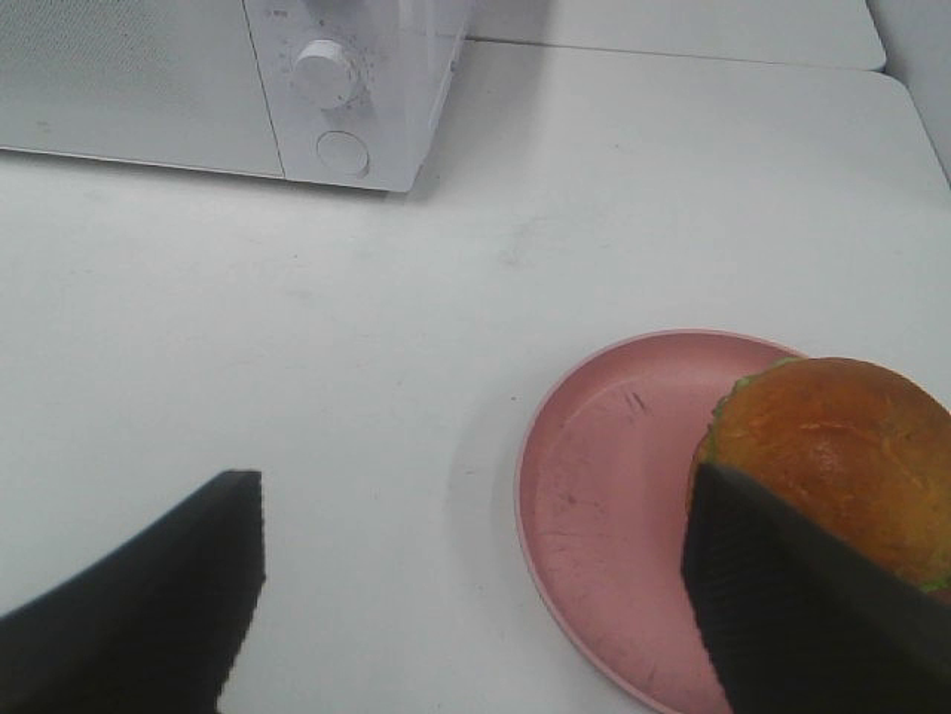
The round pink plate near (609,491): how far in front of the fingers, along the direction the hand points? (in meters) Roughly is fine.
0.23 m.

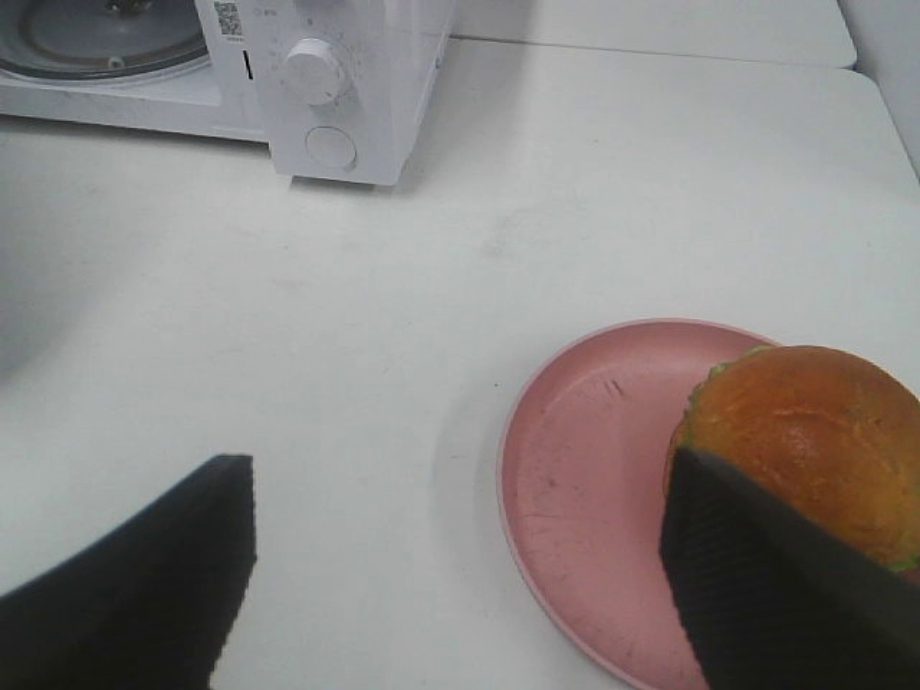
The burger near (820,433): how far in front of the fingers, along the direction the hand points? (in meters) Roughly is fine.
0.14 m.

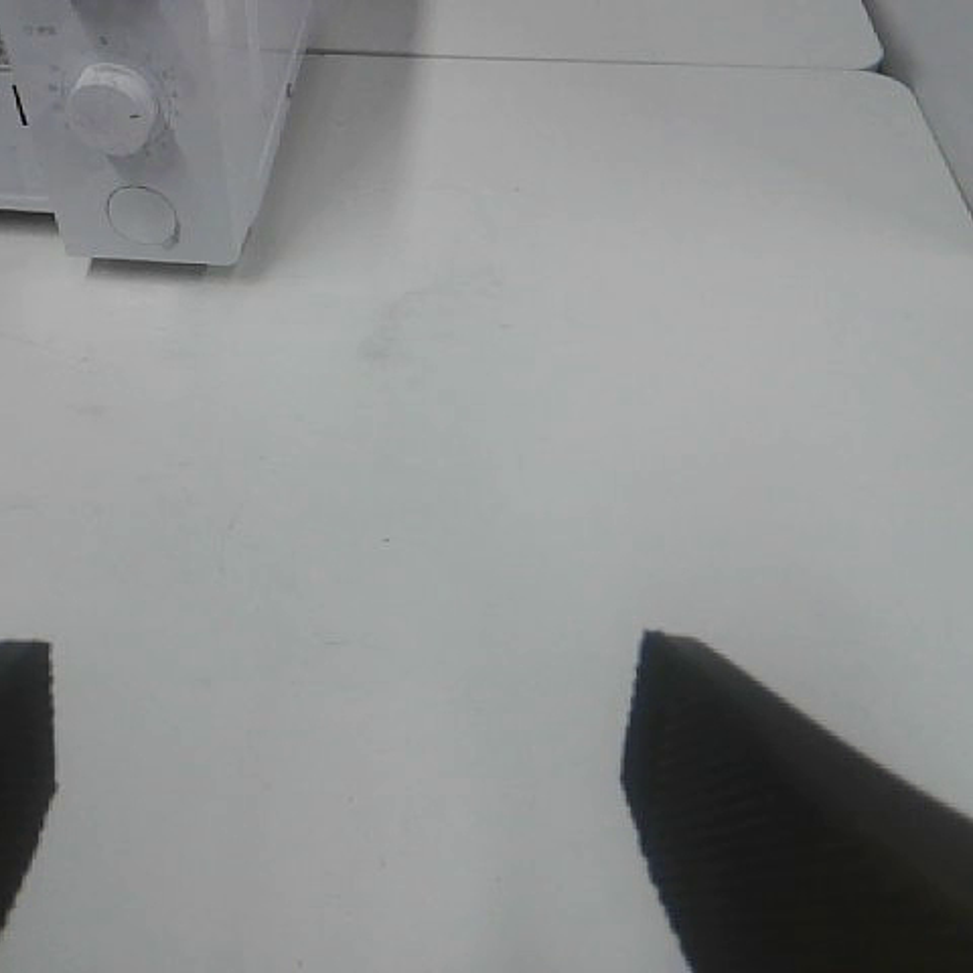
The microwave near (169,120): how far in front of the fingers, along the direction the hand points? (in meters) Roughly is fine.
0.38 m.

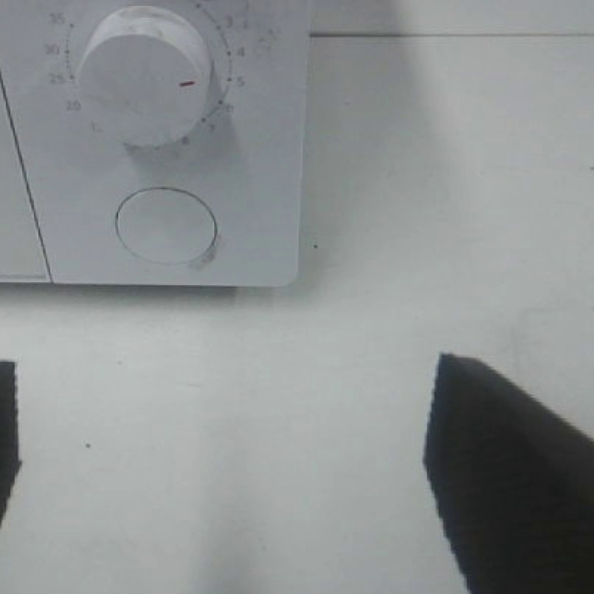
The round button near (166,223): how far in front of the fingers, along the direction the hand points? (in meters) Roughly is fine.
0.14 m.

